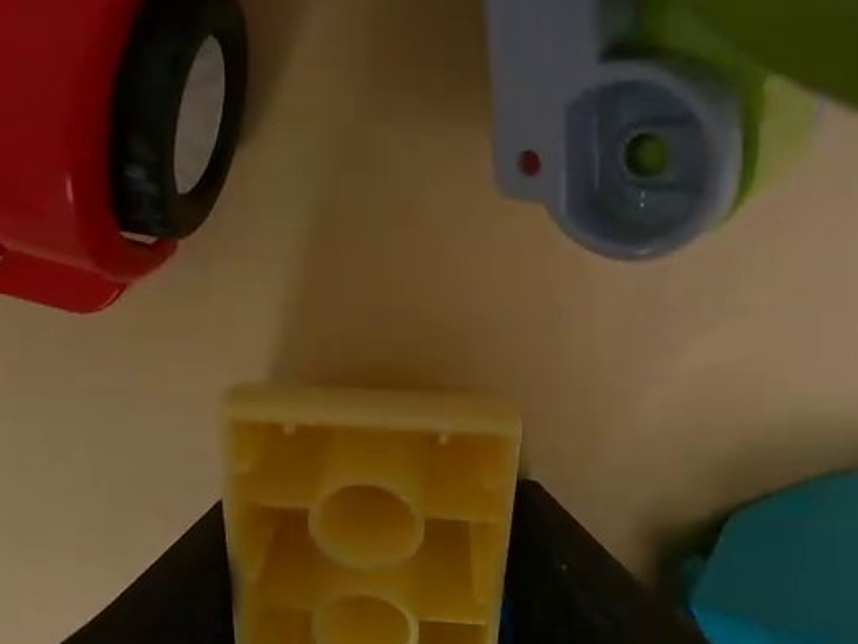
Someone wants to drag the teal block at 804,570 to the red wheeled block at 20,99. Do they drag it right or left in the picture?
left
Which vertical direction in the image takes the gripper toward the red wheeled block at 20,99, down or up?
up
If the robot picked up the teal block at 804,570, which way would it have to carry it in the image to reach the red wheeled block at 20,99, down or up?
up
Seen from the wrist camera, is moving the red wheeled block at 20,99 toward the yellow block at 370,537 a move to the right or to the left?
right
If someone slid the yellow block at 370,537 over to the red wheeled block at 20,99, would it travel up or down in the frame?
up
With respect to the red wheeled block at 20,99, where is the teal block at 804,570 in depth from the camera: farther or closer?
farther
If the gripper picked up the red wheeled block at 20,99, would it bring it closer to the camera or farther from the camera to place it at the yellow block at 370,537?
farther
